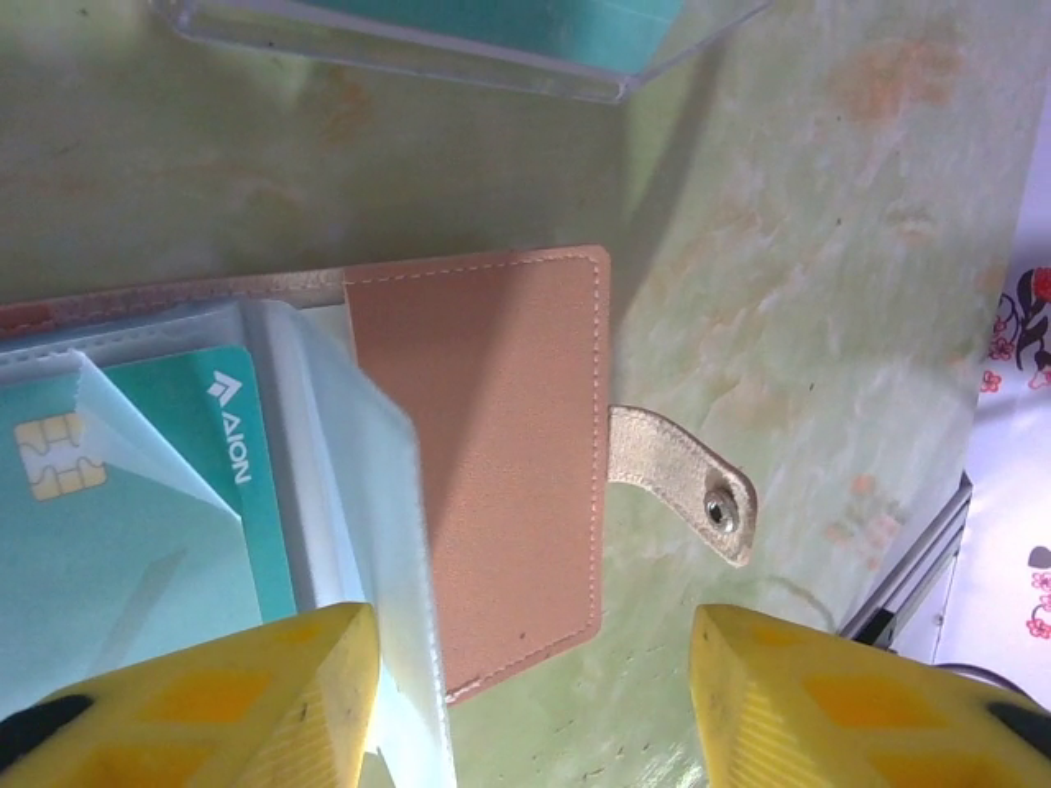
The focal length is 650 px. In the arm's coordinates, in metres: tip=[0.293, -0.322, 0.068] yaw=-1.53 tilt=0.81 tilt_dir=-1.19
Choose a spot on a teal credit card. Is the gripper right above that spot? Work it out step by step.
Teal credit card: at (199, 394)
Going straight down, the gripper lands at: (347, 486)
Error right in the picture: about -0.031 m
Error up in the picture: about 0.028 m
Picture right, in the arm's axes = (cos(yaw), sin(yaw)) = (cos(-1.53), sin(-1.53)) = (0.041, -0.999)
Picture up, in the arm's axes = (-sin(yaw), cos(yaw)) = (0.999, 0.041)
Move = error right * picture right + error up * picture up = -0.031 * (0.041, -0.999) + 0.028 * (0.999, 0.041) = (0.027, 0.032) m
Target = tip + move = (0.293, -0.322) + (0.027, 0.032) = (0.320, -0.290) m
Distance to move = sqrt(0.027^2 + 0.032^2) = 0.042 m
Lined up (within 0.02 m)? 0.042 >= 0.02, so no
